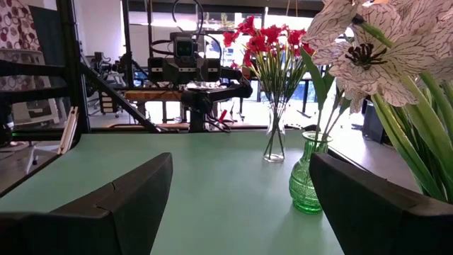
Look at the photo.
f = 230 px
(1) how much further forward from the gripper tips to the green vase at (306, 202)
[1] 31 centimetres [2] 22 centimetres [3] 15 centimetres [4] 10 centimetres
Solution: 2
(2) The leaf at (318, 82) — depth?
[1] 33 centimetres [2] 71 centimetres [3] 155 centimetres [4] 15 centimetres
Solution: 1
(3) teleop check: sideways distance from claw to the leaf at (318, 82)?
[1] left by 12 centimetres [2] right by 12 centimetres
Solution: 2
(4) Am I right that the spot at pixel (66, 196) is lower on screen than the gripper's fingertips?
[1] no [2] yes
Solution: 2
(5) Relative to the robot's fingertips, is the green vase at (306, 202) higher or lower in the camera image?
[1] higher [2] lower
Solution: 2
